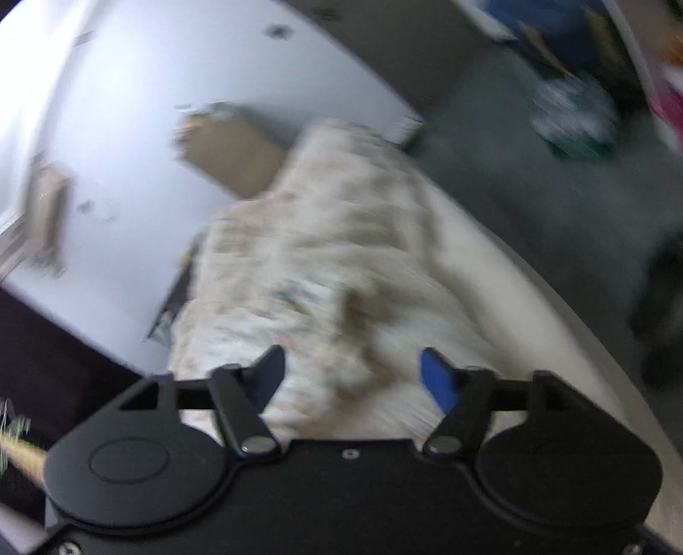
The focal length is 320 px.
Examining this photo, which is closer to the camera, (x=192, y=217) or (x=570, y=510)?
(x=570, y=510)

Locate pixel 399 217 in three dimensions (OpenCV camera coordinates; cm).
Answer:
(6.5, -8.4, 43.4)

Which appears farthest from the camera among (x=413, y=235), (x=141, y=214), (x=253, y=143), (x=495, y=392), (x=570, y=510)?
(x=141, y=214)

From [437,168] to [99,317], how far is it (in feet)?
9.854

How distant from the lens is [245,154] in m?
1.575

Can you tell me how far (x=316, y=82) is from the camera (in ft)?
5.655

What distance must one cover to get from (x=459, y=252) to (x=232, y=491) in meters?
0.349

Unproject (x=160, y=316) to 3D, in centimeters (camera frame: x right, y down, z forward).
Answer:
(-147.1, 28.6, 210.1)

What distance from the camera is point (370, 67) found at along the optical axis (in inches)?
65.98

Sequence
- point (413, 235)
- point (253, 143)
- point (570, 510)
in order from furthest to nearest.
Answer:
point (253, 143), point (413, 235), point (570, 510)

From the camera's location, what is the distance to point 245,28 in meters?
1.450

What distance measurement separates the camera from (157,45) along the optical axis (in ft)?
4.543

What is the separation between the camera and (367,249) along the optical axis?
346 mm

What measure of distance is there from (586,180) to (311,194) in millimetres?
811

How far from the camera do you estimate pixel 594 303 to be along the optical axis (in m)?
0.599

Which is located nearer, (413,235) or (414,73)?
(413,235)

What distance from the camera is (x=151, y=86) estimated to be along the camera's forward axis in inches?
60.88

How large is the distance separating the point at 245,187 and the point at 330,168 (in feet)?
4.031

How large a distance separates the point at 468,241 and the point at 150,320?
3.098 meters

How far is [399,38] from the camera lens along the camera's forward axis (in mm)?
1559

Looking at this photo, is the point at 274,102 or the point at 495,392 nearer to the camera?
the point at 495,392

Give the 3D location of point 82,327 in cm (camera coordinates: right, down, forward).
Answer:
(-239.2, 43.3, 202.4)

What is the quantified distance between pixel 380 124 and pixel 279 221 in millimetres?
1526
